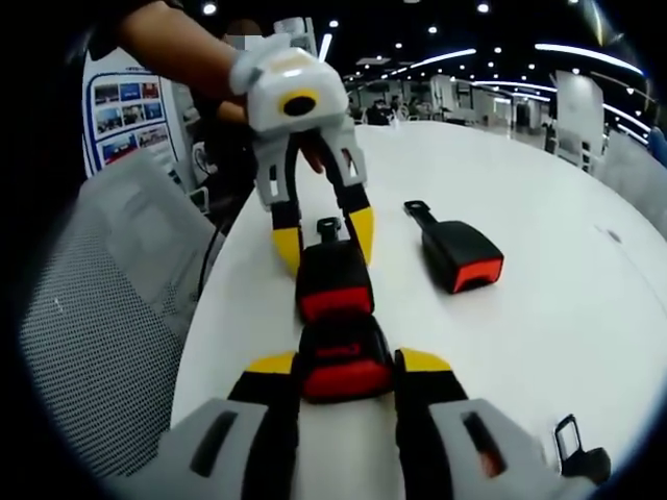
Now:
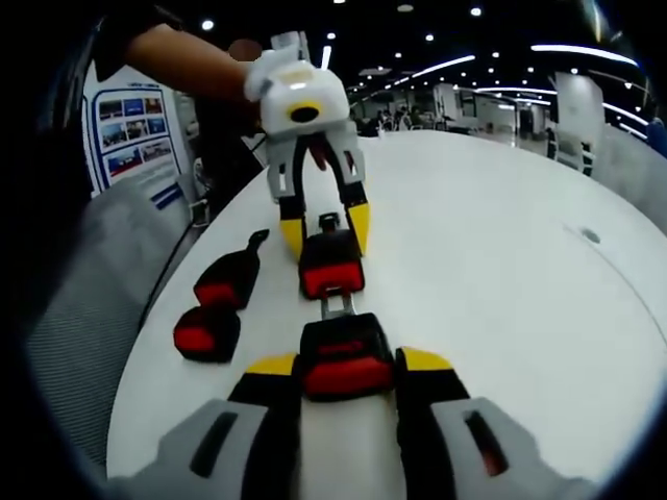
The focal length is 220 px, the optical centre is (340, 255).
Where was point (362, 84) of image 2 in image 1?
[358, 73]
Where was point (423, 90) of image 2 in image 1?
[420, 80]
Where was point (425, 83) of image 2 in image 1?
[422, 74]
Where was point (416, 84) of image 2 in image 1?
[413, 75]
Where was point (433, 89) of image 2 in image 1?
[430, 79]
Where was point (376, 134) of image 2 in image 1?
[387, 123]
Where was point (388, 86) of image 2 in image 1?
[384, 76]
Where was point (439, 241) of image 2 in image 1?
[521, 233]
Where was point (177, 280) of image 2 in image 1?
[224, 278]
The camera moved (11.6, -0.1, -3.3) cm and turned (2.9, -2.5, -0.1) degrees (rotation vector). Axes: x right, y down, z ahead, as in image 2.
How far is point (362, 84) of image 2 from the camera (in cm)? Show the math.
Match in image 1: (358, 73)
Lens distortion: too large to triangulate
Depth by eye: about 497.2 cm
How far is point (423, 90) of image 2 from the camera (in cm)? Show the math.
Match in image 1: (420, 80)
Lens distortion: too large to triangulate
Depth by eye: about 452.0 cm
